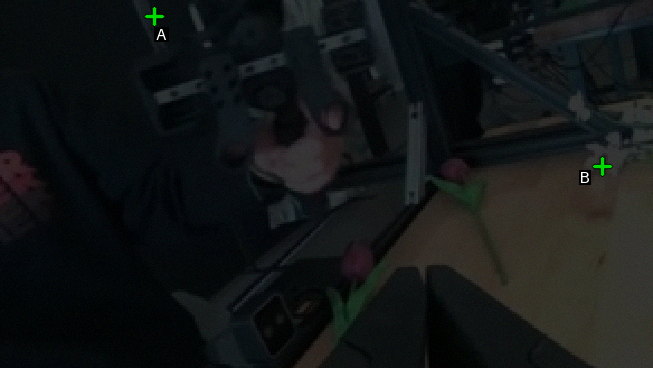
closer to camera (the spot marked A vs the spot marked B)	the spot marked B
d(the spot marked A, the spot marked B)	2641 millimetres
